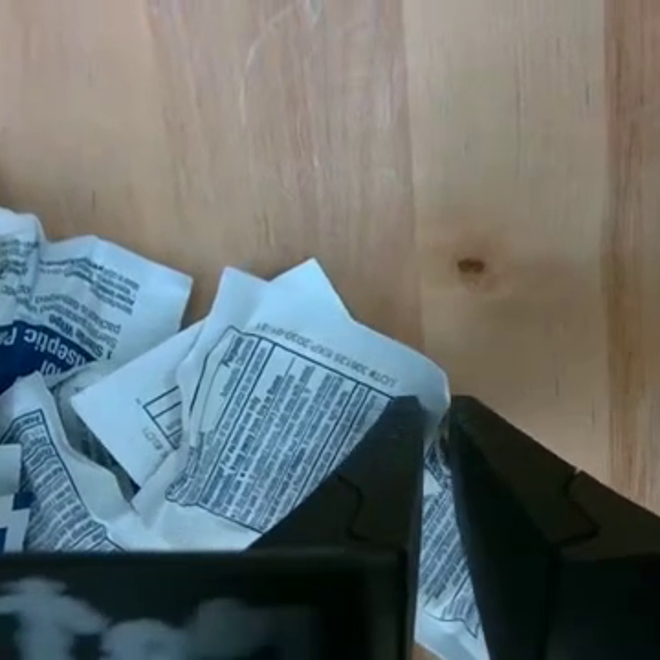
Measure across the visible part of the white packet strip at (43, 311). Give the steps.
True span ≈ 2.6 cm
Edge pixels: (9, 237), (70, 371)
Apparent span = √((70 - 9)² + (371 - 237)²) = 147 px
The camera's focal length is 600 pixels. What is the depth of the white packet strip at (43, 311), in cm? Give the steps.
Depth = focal length · true span / apparent span = 600 · 2.6 / 147 = 10.6 cm
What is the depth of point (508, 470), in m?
0.075
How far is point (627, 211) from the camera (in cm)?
9.8
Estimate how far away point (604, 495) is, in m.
0.068
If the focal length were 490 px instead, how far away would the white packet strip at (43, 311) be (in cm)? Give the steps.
Depth = focal length · true span / apparent span = 490 · 2.6 / 147 = 8.7 cm
